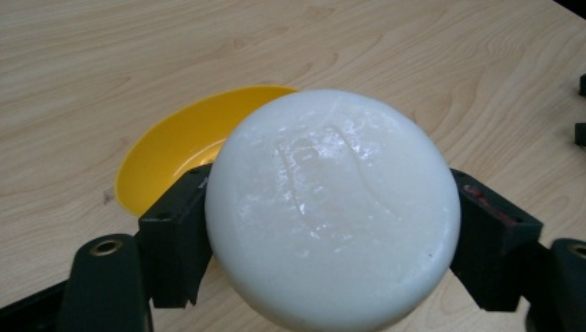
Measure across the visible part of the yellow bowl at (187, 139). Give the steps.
Actual span ≈ 10.2 cm
Edges: (115, 194), (258, 86)
Span in pixels = √((258 − 115)² + (194 − 86)²) = 179 px
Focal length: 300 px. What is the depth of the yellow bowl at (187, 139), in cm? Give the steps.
Distance = focal length × actual span ÷ span in pixels = 300 × 10.2 ÷ 179 = 17.1 cm
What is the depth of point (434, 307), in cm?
19.1
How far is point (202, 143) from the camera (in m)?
0.193
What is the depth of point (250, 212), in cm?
7.0
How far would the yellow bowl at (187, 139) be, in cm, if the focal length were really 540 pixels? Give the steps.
Distance = focal length × actual span ÷ span in pixels = 540 × 10.2 ÷ 179 = 30.8 cm
